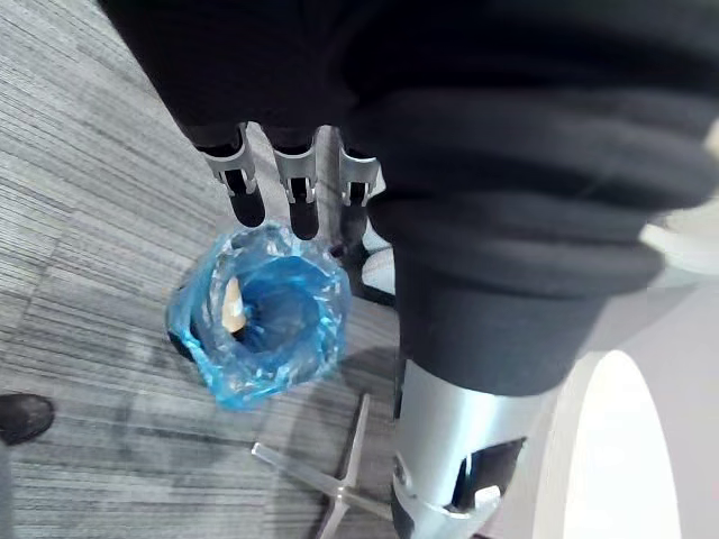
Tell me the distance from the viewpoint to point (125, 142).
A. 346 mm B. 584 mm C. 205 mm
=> B
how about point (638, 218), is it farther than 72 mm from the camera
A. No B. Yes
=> A
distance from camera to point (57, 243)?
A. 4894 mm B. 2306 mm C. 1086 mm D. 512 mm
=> D
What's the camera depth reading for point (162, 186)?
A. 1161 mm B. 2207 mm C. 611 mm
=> C
